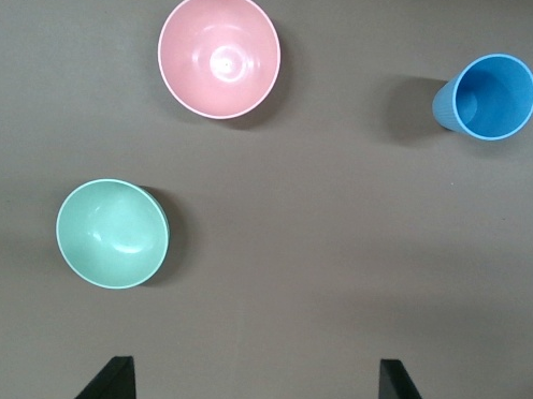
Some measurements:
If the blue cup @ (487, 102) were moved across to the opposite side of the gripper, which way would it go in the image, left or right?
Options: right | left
left
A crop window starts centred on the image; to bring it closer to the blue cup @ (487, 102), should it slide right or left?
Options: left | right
right
